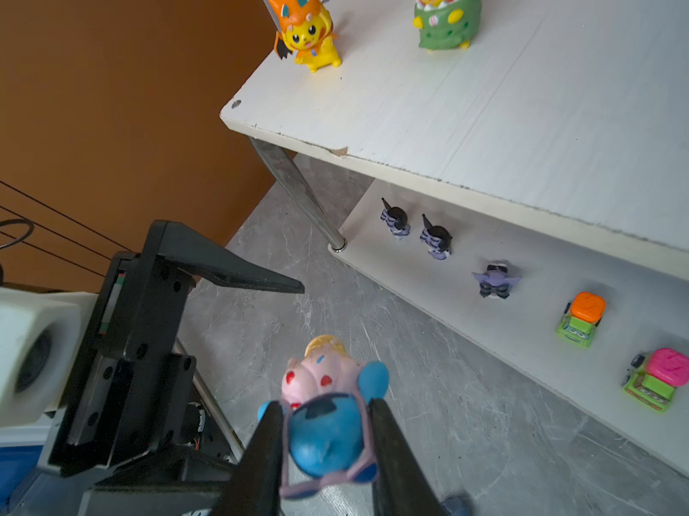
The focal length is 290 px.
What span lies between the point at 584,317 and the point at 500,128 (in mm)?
264

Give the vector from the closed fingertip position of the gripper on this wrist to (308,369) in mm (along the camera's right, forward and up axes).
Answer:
(-8, 11, 11)

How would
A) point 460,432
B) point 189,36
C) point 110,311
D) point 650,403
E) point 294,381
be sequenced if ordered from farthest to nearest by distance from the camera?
point 189,36 > point 460,432 > point 650,403 > point 110,311 > point 294,381

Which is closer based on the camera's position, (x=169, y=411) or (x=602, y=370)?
(x=169, y=411)

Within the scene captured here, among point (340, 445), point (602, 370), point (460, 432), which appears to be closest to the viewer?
point (340, 445)

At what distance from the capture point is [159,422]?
167mm

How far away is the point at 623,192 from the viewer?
0.392 ft

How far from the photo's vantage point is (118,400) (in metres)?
0.148

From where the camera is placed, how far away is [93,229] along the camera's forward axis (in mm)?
567

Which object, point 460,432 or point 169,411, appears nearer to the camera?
point 169,411

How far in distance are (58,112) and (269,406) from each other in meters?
0.664

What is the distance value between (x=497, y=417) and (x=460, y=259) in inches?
7.78

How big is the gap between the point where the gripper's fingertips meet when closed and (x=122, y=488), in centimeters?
11.1

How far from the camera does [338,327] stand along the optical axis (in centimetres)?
52.9

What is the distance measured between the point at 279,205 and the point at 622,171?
26.83 inches

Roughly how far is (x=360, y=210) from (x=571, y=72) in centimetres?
39.8

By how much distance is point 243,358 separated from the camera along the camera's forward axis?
1.893 ft

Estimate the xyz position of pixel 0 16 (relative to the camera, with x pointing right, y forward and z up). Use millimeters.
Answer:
(-504, 386, 330)

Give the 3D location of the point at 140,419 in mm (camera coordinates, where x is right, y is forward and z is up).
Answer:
(-115, 157, -84)

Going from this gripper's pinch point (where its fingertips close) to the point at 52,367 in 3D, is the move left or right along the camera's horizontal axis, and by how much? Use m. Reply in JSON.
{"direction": "left", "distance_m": 0.116}

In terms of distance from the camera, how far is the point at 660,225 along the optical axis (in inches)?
4.34

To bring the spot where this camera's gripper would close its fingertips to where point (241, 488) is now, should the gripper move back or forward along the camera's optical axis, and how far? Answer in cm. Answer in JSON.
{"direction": "back", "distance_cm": 3.4}

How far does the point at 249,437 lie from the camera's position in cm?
50.2

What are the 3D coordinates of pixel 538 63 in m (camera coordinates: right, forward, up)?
(0.107, 0.165, 0.101)

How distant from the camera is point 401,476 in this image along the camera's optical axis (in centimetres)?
6.6

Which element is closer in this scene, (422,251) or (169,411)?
(169,411)

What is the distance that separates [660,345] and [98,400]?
0.476 m
